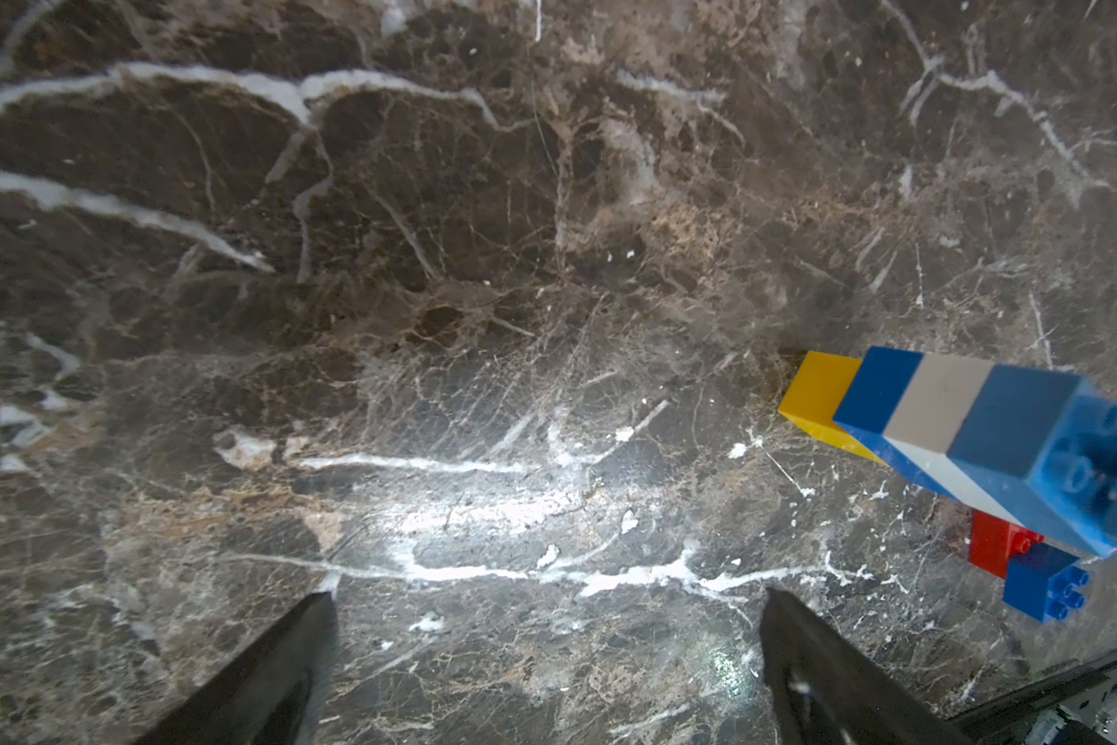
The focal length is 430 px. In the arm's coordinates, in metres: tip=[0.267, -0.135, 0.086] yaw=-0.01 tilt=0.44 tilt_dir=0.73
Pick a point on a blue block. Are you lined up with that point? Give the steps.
Blue block: at (1046, 580)
Going straight down, the gripper lands at: (483, 480)
Offset right in the image ≈ 0.327 m
Offset up in the image ≈ -0.090 m
Image right, in the arm's axes = (cos(yaw), sin(yaw)) = (cos(-0.01), sin(-0.01)) = (1.000, -0.010)
Image up, in the arm's axes = (-sin(yaw), cos(yaw)) = (0.010, 1.000)
Move = offset right × image right + offset up × image up = 0.327 × (1.000, -0.010) + (-0.090) × (0.010, 1.000) = (0.326, -0.093) m
Target = tip + move = (0.267, -0.135) + (0.326, -0.093) = (0.593, -0.228) m
Distance to move = √(0.326² + (-0.093)²) = 0.339 m
Lined up (within 0.02 m)? 0.339 ≥ 0.02, so no
